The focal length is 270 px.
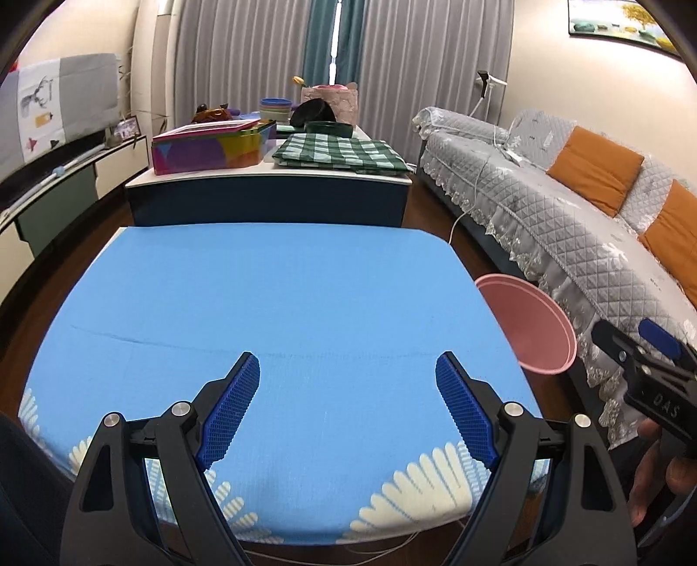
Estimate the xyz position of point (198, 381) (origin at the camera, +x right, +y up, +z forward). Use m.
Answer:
(-0.155, -0.100, 0.232)

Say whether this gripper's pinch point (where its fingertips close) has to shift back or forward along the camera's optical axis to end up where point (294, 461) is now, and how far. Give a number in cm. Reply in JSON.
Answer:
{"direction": "forward", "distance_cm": 5.8}

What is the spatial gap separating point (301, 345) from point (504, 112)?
8.646 ft

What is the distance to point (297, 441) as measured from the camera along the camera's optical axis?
0.204 metres

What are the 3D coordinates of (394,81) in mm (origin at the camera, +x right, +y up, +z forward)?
(378, 1664, 1723)

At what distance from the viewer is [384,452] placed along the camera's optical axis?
20.3cm

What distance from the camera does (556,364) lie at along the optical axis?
38.8 cm

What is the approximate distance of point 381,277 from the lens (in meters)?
0.394

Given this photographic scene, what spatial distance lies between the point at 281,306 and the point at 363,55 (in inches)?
87.95

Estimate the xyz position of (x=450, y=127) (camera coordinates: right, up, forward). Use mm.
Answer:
(693, 1072, 1516)

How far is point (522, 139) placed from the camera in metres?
1.400

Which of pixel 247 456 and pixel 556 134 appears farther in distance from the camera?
pixel 556 134

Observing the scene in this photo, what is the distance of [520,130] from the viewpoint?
4.668ft

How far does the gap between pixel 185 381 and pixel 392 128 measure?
7.683 ft

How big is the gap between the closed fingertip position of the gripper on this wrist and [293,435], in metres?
0.135

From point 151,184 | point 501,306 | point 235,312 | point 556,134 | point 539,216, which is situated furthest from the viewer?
point 556,134

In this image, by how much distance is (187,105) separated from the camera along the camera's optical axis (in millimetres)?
1602

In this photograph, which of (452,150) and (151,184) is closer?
(151,184)

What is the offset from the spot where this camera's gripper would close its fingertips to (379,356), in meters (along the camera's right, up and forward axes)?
(0.034, -0.045, 0.156)

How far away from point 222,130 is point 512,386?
596 mm

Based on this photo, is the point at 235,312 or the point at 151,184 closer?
the point at 235,312

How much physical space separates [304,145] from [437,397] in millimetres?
552

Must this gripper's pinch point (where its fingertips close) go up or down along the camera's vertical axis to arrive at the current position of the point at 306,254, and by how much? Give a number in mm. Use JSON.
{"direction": "up", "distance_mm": 81}

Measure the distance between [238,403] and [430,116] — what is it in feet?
6.339

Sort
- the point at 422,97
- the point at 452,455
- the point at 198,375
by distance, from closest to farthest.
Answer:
the point at 452,455 → the point at 198,375 → the point at 422,97

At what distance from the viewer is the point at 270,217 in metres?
0.482

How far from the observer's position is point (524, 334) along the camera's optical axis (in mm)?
511
